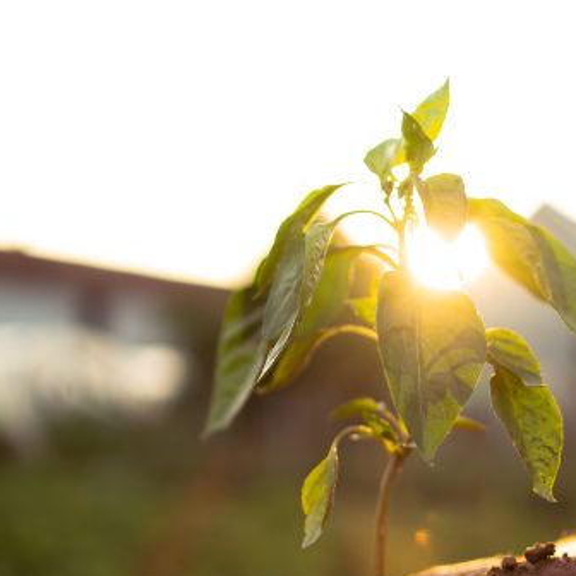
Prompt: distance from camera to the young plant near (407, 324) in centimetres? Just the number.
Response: 85.4

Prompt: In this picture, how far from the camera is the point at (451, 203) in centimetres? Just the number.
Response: 85.0

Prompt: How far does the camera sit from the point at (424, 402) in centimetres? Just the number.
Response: 83.8

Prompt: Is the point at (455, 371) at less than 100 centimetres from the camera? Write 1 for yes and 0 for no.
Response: 1

